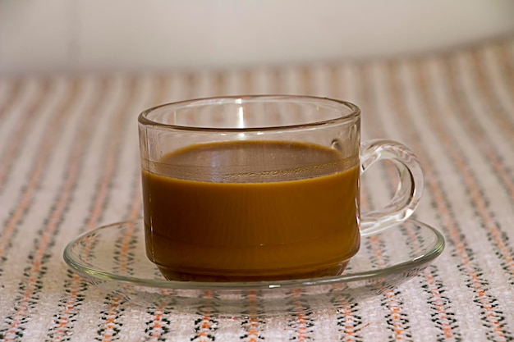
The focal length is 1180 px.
Question: In the real world, how wide is the glass cup handle?
Answer: 25 mm

Question: In the real world, how wide is the glass cup at <262, 186>?
Answer: 64 mm

Question: Which thing is bigger actually, the base of cup at <253, 275> or the glass saucer?
Answer: the glass saucer

Question: The length of the glass cup at <262, 186> is what?
Answer: 98 mm

Question: I need the length of the cup rim.
Answer: 82 mm

Question: How far is the glass cup handle at <402, 190> to the glass cup at <262, 186>?
Answer: 80 mm

